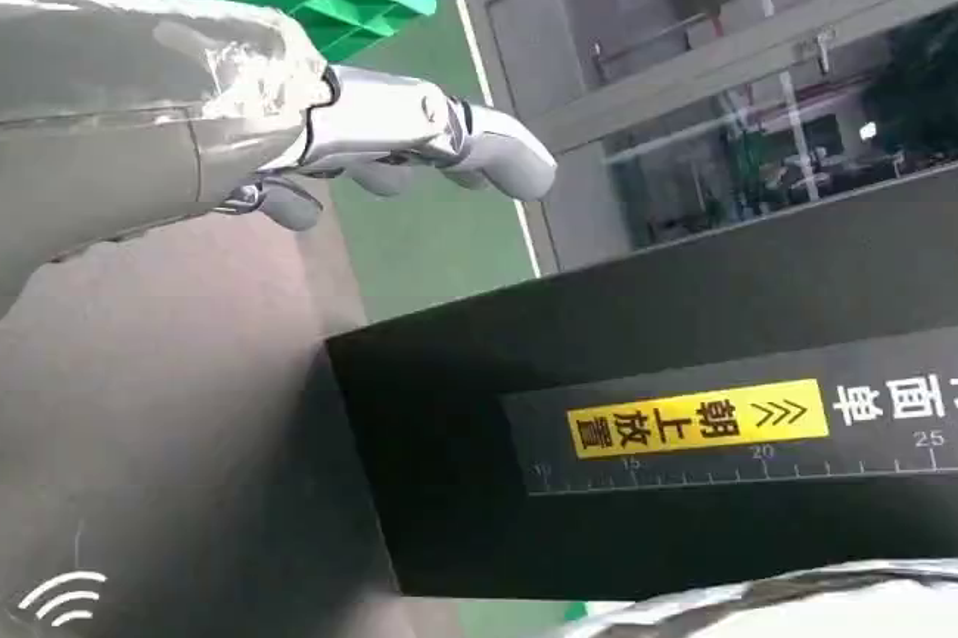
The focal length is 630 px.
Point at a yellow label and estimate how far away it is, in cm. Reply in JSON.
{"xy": [762, 413], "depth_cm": 22.9}
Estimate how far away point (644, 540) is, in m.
0.26
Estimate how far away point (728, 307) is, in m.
0.23
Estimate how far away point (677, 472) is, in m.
0.25
